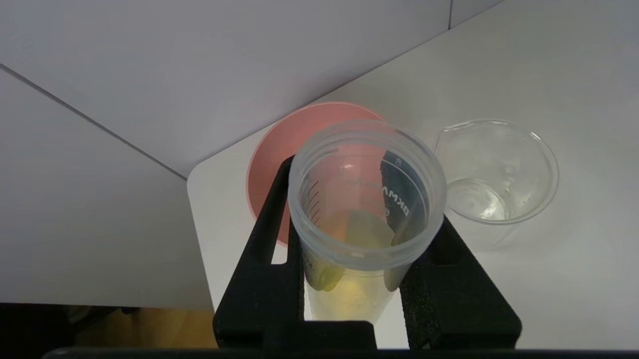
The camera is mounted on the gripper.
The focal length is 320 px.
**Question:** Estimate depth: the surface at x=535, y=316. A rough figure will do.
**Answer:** About 11 in from the camera.

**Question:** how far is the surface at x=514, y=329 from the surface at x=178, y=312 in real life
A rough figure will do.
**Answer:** roughly 52 in

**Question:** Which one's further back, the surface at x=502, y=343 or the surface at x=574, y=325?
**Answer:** the surface at x=574, y=325

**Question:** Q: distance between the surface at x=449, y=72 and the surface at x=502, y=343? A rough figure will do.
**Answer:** It's about 15 in.

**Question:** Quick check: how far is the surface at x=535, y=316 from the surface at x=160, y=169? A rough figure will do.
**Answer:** Around 17 in.

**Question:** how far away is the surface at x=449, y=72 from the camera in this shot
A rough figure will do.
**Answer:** Close to 15 in.

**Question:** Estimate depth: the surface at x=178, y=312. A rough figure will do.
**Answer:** The surface at x=178, y=312 sits about 46 in away.

